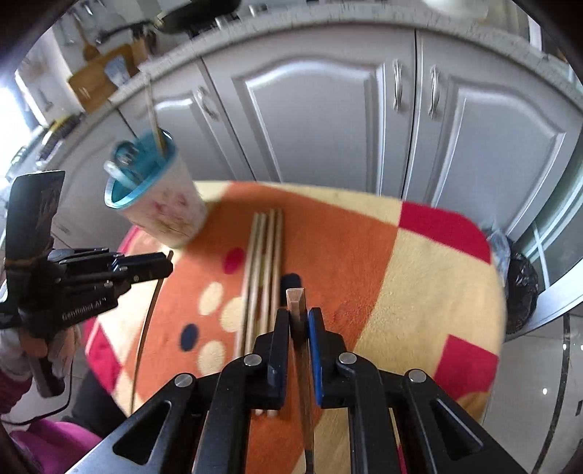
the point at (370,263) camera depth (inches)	9
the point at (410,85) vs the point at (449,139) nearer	point at (410,85)
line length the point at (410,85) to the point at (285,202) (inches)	13
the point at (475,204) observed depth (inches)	17
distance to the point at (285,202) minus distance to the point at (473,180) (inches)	-4
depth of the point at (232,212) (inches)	12
